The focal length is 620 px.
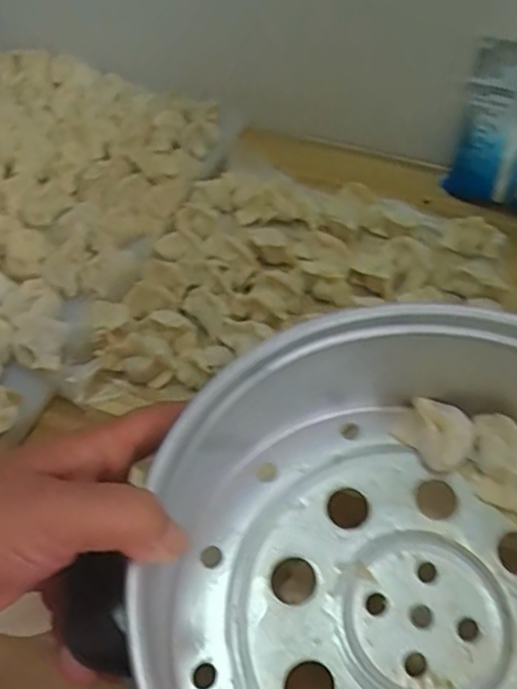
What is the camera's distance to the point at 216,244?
51.1 cm

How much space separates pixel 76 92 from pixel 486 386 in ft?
1.58

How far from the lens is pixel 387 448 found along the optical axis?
355 millimetres

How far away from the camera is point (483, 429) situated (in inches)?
13.53

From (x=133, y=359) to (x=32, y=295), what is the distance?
84 mm

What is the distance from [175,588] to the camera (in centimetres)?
29.7

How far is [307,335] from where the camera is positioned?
11.70 inches

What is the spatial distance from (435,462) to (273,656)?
0.14 metres

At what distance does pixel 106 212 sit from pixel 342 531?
317 mm

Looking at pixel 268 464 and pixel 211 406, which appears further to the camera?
pixel 268 464

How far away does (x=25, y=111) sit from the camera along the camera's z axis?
604mm

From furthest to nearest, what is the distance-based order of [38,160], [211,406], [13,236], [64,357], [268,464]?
[38,160], [13,236], [64,357], [268,464], [211,406]

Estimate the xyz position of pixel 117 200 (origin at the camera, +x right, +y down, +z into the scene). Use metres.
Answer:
(-0.118, -0.120, 0.528)

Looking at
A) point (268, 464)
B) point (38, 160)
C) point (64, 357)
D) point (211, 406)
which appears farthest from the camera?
point (38, 160)

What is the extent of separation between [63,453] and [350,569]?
16.2 centimetres

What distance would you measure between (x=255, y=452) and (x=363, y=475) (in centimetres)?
6.3

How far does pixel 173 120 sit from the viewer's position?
575 mm

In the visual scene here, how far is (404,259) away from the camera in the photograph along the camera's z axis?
1.666 ft

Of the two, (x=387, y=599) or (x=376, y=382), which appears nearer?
(x=387, y=599)

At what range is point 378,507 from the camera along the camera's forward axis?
330 millimetres

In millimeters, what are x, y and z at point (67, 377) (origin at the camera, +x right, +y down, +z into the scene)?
(-126, 22, 412)

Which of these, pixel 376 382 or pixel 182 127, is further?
pixel 182 127

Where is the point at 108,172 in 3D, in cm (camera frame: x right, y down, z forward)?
(-12.7, -14.6, 54.0)
